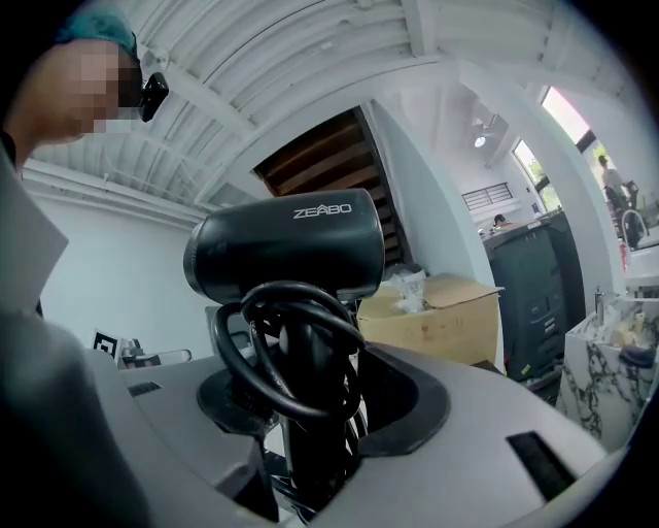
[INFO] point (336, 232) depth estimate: 4 inches
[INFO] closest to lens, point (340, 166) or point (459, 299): Point (459, 299)
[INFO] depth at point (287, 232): 4 inches
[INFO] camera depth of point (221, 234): 4 inches
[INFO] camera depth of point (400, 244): 88 inches
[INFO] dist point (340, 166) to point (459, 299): 65 inches
